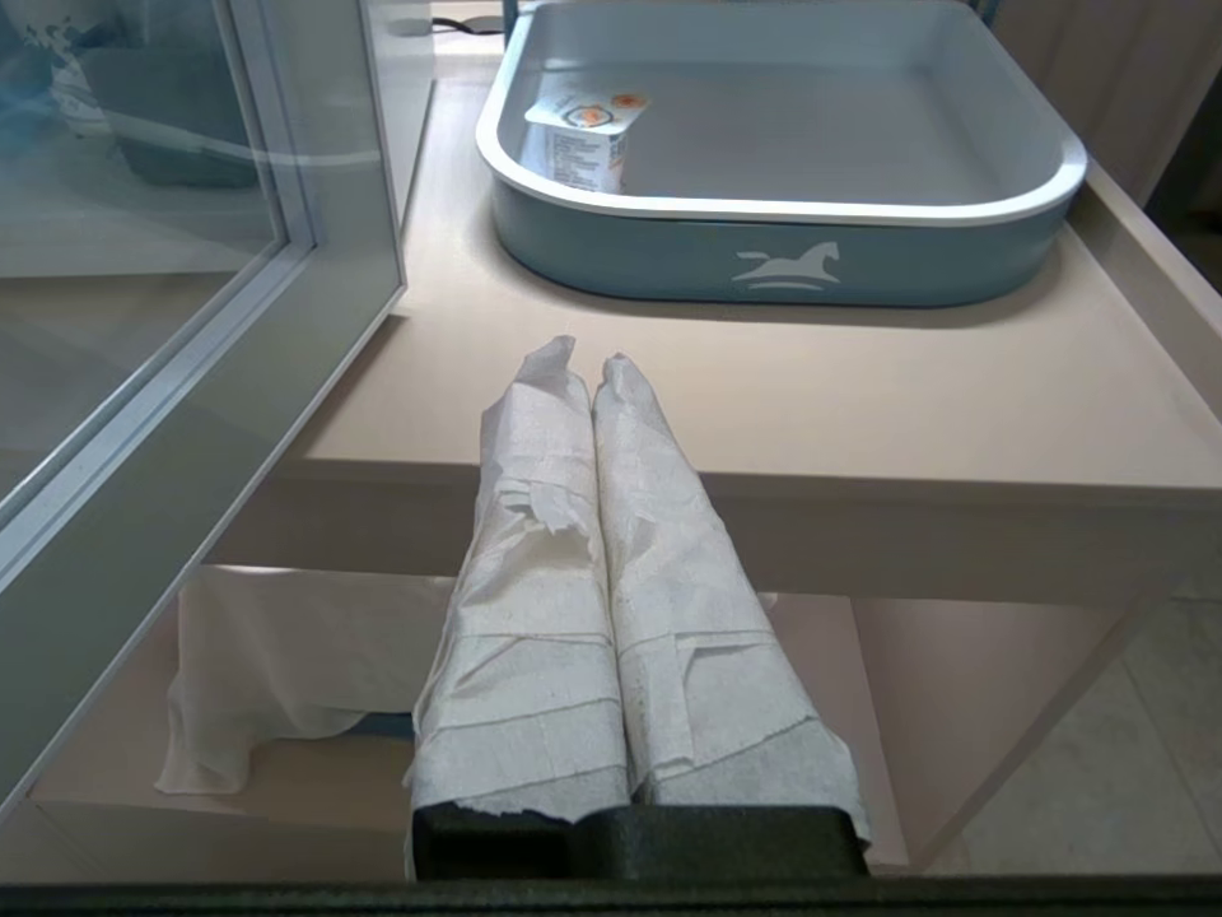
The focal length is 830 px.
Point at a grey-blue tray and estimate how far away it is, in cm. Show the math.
Pixel: (782, 243)
Opposite edges: (480, 154), (1085, 154)
Span in the image = 1085 − 480 = 605 px
True span ≈ 34.6 cm
Depth = focal length × true span ÷ span in the image = 830 × 34.6 ÷ 605 = 47.5 cm
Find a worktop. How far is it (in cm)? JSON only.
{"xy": [845, 394], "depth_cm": 41.7}
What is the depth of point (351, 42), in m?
0.391
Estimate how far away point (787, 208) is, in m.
0.433
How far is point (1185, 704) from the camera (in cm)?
124.1
